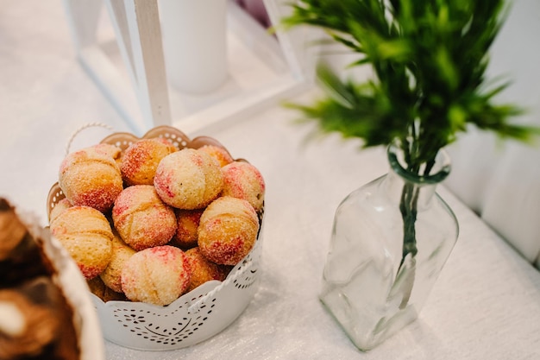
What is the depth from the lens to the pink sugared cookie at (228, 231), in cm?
55.0
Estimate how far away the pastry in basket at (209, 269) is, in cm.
56.6
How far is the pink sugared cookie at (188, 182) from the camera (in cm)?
55.6
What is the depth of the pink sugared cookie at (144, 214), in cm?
55.1
